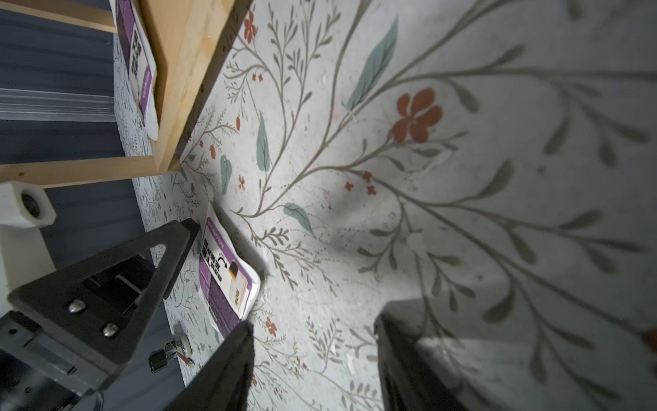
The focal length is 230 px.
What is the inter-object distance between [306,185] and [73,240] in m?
0.713

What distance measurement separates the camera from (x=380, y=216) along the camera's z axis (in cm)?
9.0

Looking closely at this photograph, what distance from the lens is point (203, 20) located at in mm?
112

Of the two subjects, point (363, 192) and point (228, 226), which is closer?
point (363, 192)

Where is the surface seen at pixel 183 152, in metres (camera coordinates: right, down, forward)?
(-0.148, -0.050, 0.253)

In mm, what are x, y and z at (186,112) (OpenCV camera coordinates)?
(-96, -61, 168)

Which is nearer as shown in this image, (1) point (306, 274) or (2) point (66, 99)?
(1) point (306, 274)

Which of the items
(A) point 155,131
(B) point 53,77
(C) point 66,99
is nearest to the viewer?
(A) point 155,131

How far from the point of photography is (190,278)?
12.99 inches

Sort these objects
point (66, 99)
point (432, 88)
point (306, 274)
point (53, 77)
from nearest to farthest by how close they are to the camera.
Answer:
1. point (432, 88)
2. point (306, 274)
3. point (53, 77)
4. point (66, 99)

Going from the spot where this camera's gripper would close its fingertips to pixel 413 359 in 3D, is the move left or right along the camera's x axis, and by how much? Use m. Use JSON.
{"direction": "right", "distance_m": 0.029}

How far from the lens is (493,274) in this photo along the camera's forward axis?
0.066 m

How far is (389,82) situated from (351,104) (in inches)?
0.65

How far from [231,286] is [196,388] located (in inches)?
5.10

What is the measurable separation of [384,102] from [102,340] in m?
0.197

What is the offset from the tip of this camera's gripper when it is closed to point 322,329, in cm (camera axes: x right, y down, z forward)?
(0.1, 1.7, 3.4)

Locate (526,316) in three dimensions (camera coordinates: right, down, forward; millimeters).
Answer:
(57, 29, 62)

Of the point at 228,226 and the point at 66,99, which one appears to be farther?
the point at 66,99

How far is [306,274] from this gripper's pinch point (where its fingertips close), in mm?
38

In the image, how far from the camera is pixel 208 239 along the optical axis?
21.6 cm

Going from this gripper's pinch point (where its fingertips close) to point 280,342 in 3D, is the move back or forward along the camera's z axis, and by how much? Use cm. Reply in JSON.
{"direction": "forward", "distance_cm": 7.1}

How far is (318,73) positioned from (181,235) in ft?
0.492

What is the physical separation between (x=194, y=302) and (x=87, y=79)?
23.52 inches

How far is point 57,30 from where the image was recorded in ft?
1.435

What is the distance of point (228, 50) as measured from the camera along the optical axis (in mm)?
148

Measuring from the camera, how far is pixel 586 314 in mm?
54

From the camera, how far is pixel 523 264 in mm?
61
